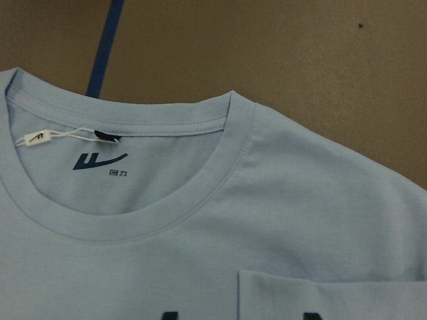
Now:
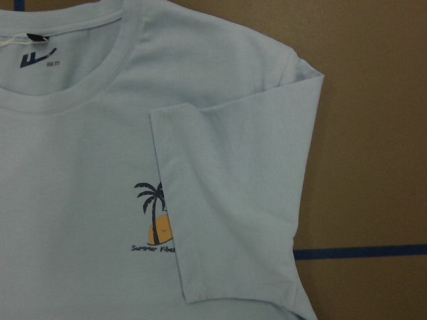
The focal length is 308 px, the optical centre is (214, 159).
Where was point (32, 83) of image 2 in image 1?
[83, 194]
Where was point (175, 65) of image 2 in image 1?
[287, 208]
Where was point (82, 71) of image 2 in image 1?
[154, 192]
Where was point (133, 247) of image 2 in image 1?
out of view
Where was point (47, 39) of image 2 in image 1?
[119, 139]
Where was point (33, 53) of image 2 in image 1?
[95, 154]
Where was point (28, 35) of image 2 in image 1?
[96, 132]
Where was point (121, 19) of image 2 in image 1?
[222, 130]
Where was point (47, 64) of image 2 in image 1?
[110, 172]
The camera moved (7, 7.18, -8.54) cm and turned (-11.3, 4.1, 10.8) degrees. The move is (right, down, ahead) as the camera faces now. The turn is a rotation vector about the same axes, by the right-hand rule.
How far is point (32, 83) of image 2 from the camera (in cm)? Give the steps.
Match in image 1: (83, 194)
Lens distortion: small
Without the rotation = (83, 194) rotated by (11.3, -4.1, -10.8) degrees = (61, 160)
Parallax in y = 160 - 83 = 77 px
Pixels from centre = 160 - 159 = 1 px
Depth = (focal length × move down - pixels from centre × move ahead) / parallax = (308 × 7.18 - 1 × (-8.54)) / 77 = (2211.44 - (-8.54)) / 77 = 2219.98 / 77 = 28.8 cm
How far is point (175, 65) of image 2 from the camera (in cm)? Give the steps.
Match in image 1: (287, 208)
Lens distortion: small
Without the rotation = (287, 208) rotated by (11.3, -4.1, -10.8) degrees = (266, 135)
Parallax in x = 266 - 175 = 91 px
Pixels from centre = 266 - 214 = 52 px
Depth = (focal length × move right - pixels from centre × move ahead) / parallax = (308 × 7 - 52 × (-8.54)) / 91 = (2156 - (-444.08)) / 91 = 2600.08 / 91 = 28.6 cm
